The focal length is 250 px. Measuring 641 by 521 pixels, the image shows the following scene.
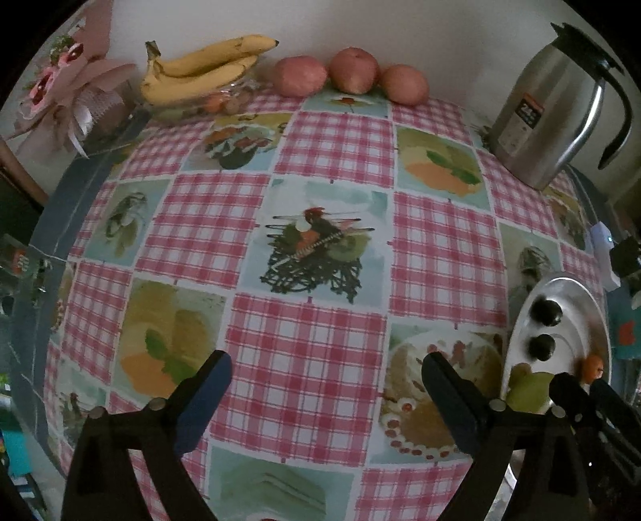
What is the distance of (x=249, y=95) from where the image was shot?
26.7 cm

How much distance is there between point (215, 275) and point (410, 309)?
164 mm

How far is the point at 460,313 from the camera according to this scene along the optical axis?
0.612 feet

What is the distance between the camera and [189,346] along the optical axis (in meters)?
0.176

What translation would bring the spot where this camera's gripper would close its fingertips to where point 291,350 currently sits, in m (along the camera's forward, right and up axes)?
(0.048, -0.025, -0.016)

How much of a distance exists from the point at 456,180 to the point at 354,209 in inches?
5.17

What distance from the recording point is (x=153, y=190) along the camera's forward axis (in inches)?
9.00

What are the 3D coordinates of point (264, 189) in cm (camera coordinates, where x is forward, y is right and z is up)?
(22.4, -5.9, 9.0)

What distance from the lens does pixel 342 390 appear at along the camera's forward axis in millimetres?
169

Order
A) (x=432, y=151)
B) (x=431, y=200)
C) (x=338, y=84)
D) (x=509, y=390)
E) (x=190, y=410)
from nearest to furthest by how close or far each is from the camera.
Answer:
1. (x=190, y=410)
2. (x=509, y=390)
3. (x=431, y=200)
4. (x=432, y=151)
5. (x=338, y=84)

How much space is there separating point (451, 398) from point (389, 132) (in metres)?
0.289

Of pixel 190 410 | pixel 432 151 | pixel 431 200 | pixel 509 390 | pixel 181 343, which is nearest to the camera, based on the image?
pixel 190 410

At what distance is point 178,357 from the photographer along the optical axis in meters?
0.173

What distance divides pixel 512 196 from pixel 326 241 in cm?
24.8

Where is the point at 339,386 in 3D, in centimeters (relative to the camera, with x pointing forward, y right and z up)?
(17.0, 1.1, -7.7)

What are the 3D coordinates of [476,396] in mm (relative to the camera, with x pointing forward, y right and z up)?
(69, 54, -41)

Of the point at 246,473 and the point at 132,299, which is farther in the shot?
the point at 132,299

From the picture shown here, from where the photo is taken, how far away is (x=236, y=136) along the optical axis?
0.822 feet

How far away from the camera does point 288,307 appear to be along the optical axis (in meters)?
0.189

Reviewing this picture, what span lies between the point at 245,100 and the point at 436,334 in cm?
37.6

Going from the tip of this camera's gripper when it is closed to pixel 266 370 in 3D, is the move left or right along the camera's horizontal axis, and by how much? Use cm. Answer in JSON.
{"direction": "left", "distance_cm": 4.4}

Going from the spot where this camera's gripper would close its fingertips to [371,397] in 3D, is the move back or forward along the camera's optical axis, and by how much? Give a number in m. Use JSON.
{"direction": "forward", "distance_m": 0.037}

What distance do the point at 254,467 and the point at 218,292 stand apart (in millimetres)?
147

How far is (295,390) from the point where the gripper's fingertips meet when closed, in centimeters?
6.3

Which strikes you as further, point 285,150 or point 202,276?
point 285,150

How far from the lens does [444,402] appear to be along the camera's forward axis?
82 millimetres

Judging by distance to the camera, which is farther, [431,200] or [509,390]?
[431,200]
